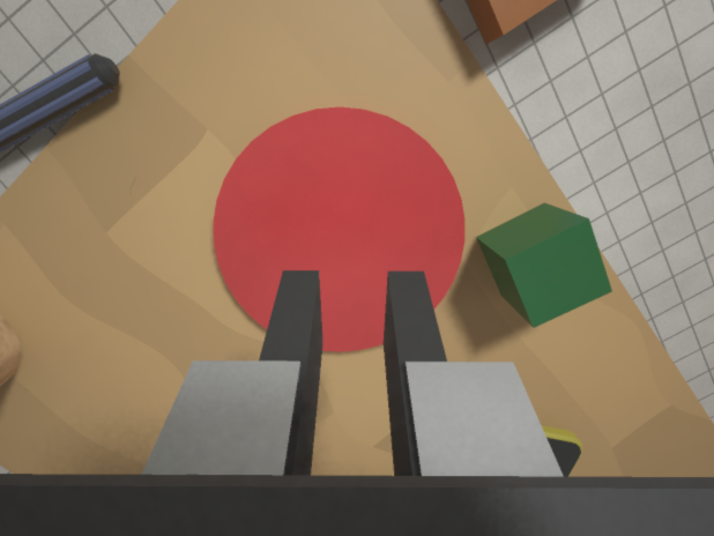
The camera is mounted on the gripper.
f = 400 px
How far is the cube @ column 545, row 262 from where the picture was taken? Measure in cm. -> 14.3 centimetres.
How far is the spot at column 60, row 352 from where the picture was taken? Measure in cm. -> 17.9 centimetres.
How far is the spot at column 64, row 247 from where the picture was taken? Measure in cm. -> 16.3 centimetres.
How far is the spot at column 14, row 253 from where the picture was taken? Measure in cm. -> 16.3 centimetres.
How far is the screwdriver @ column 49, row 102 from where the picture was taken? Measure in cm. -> 13.5 centimetres.
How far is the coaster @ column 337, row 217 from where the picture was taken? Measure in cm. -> 16.1 centimetres.
